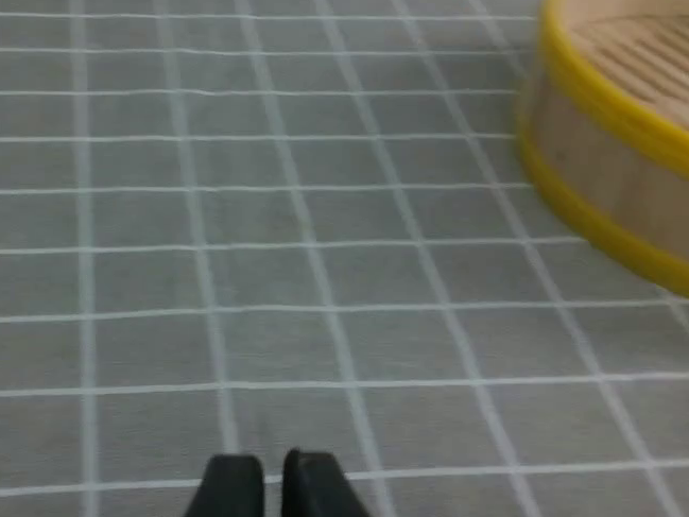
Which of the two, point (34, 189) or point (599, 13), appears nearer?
point (34, 189)

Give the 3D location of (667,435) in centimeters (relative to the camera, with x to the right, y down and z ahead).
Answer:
(11.6, 6.4, 36.2)

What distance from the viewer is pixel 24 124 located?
0.455 metres

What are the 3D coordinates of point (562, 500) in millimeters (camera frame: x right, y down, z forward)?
(73, 82, 333)

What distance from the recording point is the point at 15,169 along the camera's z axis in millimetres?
429

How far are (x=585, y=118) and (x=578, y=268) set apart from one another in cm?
6.4

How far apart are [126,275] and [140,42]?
0.192 m

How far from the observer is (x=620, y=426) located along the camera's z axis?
363 mm

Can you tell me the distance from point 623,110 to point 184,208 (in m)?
0.188

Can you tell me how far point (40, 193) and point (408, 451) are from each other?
201 millimetres

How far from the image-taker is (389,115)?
1.648 ft

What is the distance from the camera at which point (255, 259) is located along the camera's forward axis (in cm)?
40.5

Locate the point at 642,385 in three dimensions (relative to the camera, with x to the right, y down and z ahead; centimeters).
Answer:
(11.2, 4.8, 38.0)

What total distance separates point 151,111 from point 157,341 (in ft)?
0.526

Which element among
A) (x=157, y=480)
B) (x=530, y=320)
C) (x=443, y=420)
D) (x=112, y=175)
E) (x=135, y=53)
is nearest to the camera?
(x=157, y=480)

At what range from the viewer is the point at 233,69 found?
1.699 feet

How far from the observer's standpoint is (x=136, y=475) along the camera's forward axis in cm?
31.4

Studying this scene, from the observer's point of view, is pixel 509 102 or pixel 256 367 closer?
pixel 256 367

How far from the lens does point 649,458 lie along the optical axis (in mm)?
353

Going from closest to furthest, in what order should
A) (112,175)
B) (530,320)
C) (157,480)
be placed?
1. (157,480)
2. (530,320)
3. (112,175)

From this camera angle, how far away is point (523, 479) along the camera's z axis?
1.109ft

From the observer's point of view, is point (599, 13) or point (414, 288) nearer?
point (414, 288)
